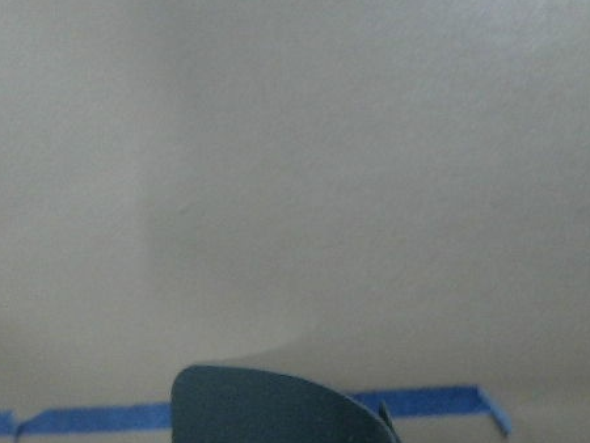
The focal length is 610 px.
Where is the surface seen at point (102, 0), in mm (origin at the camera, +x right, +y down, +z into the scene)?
(-78, -90, 250)

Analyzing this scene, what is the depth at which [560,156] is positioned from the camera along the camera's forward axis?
0.200 metres

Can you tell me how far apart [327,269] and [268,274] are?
2.3cm

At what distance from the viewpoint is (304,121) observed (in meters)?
0.226

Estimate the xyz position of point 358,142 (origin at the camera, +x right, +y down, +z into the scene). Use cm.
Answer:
(2.3, -2.9, 21.9)

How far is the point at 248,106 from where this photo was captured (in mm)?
232

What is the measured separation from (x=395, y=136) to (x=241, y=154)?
5.9 cm

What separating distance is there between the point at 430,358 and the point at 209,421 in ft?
0.276

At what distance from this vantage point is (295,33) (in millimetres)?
228

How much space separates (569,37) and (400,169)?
75mm

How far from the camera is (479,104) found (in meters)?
0.208

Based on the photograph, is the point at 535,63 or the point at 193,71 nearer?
the point at 535,63

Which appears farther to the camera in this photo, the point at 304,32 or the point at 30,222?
the point at 30,222

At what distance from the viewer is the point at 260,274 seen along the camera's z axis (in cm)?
22.7

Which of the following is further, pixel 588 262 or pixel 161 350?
pixel 161 350

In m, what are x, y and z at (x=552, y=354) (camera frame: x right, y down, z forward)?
(0.085, 0.044, 0.196)

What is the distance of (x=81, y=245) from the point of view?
24.9 centimetres

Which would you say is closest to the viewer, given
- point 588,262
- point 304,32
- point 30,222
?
point 588,262

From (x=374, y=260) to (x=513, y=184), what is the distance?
55 mm

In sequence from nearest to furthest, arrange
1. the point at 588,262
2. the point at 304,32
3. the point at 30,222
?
the point at 588,262, the point at 304,32, the point at 30,222

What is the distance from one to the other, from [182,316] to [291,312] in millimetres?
43

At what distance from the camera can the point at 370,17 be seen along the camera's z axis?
0.221 metres

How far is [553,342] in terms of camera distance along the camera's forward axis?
7.71 inches
